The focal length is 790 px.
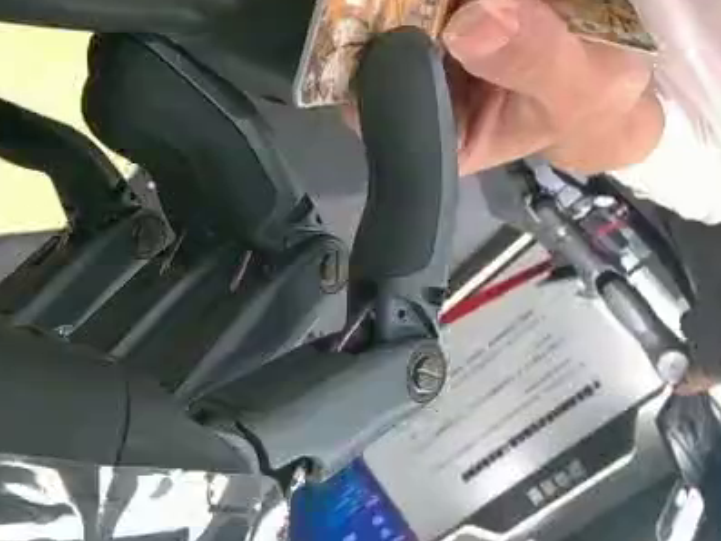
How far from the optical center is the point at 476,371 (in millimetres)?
7554

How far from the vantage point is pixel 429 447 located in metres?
7.729

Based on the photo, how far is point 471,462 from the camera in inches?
296.80

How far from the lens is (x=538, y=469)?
285.35 inches

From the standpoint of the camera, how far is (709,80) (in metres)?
0.661
